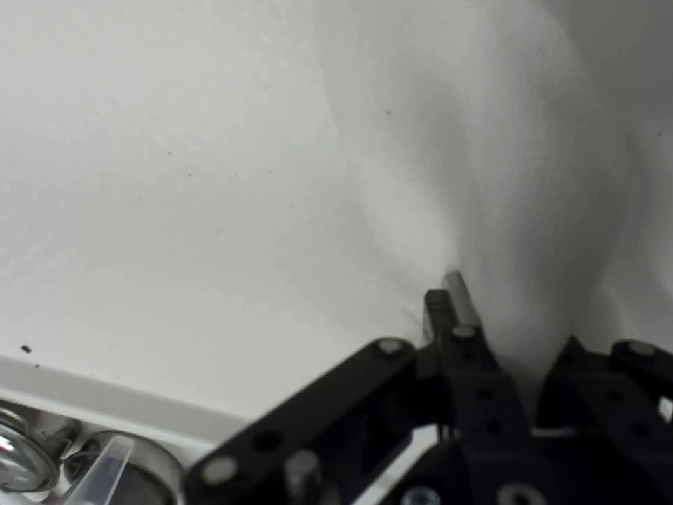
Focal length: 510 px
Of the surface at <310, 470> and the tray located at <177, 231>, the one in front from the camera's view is the surface at <310, 470>.
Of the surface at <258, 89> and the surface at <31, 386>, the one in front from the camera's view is the surface at <258, 89>.
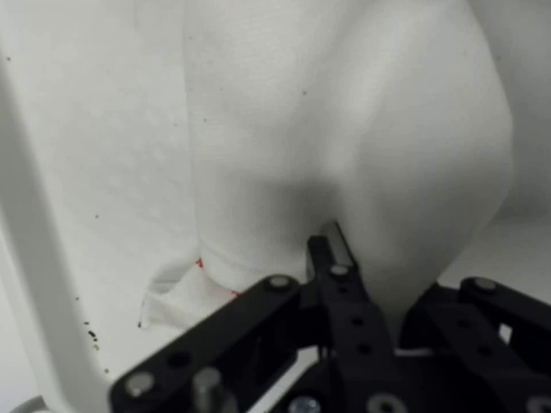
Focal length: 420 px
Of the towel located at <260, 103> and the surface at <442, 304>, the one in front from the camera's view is the surface at <442, 304>.
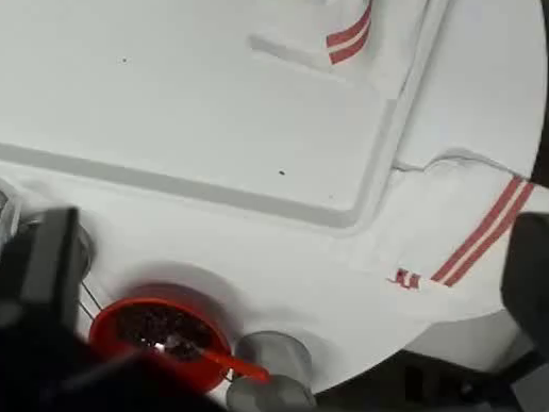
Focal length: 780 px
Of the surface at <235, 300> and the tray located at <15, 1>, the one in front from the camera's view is the tray located at <15, 1>.
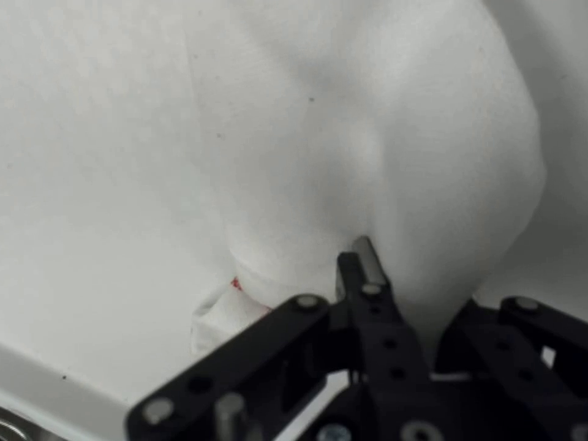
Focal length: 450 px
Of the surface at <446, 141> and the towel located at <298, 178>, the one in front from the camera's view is the surface at <446, 141>.
